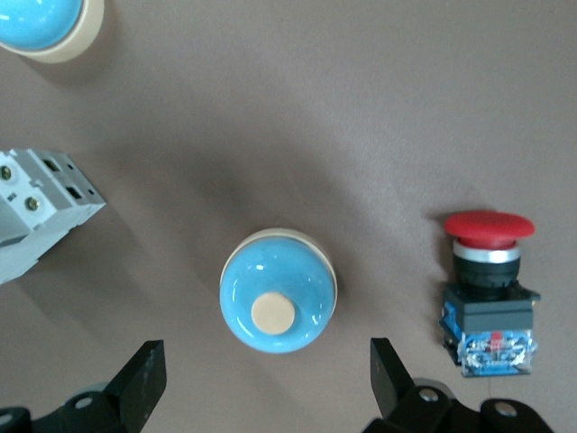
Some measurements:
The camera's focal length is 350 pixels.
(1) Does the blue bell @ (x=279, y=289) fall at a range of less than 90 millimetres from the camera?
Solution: No.
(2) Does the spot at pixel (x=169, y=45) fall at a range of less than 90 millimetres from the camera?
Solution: No.
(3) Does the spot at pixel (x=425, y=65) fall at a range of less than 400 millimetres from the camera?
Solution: Yes.
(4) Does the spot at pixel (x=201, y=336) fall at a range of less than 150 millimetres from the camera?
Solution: No.
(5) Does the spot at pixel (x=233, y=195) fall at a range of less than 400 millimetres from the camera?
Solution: Yes.
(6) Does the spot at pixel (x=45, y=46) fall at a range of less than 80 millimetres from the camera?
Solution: No.
